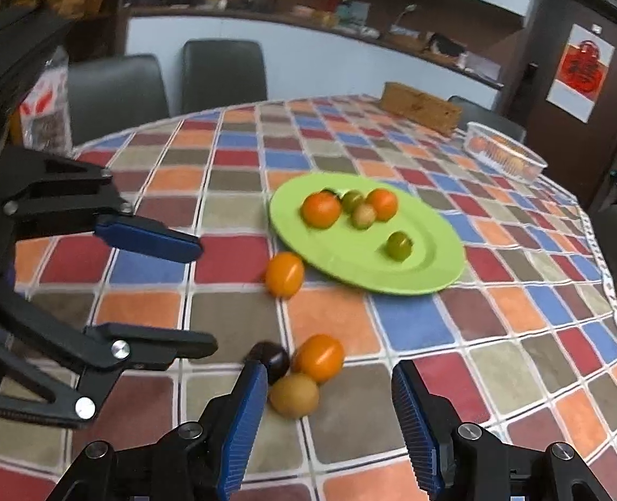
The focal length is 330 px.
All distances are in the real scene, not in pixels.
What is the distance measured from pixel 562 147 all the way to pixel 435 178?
2.041 metres

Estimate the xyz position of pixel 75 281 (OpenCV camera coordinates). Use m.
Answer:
(-0.203, 0.022, 0.235)

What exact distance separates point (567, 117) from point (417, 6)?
1289 mm

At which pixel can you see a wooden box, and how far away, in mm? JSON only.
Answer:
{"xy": [422, 107], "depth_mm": 925}

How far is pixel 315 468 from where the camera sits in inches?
6.41

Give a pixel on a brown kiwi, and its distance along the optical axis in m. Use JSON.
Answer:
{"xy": [293, 395], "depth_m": 0.178}

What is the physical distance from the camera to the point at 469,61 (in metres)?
1.721

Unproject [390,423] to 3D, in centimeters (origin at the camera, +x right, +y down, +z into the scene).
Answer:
(5.3, 11.4, 19.4)

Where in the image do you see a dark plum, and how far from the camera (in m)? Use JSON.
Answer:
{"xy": [274, 357], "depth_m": 0.199}

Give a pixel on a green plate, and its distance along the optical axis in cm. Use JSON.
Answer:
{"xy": [432, 252], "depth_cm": 34.8}

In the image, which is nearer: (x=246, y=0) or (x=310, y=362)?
(x=310, y=362)

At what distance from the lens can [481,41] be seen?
164.6 centimetres

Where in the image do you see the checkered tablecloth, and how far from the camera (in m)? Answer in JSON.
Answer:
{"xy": [378, 500], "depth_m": 0.150}

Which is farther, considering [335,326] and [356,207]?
[356,207]

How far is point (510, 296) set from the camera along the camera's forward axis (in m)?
0.333

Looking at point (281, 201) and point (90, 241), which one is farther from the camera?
point (281, 201)

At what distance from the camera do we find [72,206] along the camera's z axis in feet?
0.415

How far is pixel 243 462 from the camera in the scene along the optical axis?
8.1 cm

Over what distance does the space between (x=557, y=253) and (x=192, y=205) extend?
0.579 m

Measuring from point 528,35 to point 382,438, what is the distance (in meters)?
2.388

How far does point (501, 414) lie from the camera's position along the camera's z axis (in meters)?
0.208

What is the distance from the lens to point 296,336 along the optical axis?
24.0 centimetres
